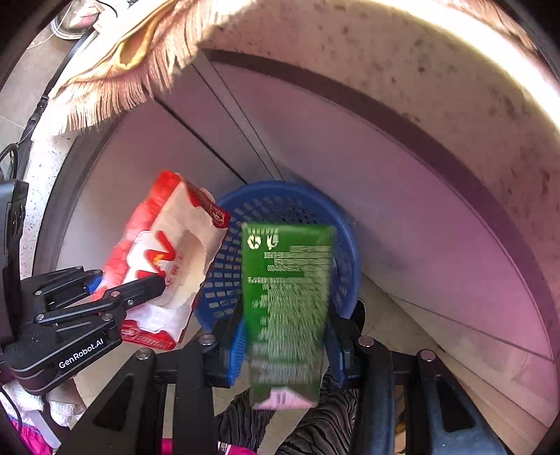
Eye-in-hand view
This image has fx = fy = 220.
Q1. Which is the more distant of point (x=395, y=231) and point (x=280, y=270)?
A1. Point (x=395, y=231) is the farther one.

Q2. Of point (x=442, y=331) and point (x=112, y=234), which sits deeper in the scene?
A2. Point (x=442, y=331) lies farther out.

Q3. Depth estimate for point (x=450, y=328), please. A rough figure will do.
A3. 276 mm or so.

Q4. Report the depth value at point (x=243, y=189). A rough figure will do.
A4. 305 mm or so.

